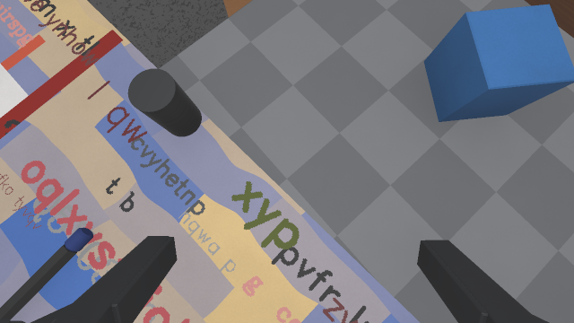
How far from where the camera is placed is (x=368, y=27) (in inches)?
5.58

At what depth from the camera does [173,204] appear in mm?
122

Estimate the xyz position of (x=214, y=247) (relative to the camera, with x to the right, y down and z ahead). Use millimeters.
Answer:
(-33, 39, 117)

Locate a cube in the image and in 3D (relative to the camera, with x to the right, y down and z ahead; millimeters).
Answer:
(498,63), at (81, -37, 98)

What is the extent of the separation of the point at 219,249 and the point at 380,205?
0.078 meters

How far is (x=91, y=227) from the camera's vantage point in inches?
4.71

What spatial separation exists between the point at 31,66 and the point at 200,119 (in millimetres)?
100

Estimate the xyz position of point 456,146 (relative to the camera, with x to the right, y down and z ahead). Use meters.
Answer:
(0.083, -0.007, 0.126)

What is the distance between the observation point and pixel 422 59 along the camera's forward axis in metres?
0.137

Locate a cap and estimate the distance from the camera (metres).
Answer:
(164, 102), 0.099 metres

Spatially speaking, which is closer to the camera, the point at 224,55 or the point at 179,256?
the point at 179,256

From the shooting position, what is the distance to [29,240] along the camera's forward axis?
0.390ft

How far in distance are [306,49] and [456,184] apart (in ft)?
0.333

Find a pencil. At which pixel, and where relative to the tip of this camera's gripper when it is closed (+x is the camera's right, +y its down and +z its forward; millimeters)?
[46, 273], offset (-106, 11, 3)

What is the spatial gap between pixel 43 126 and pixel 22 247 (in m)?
0.059

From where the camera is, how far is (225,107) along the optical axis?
132 millimetres

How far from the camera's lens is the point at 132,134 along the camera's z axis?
12.9 centimetres

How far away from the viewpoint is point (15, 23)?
0.474 ft
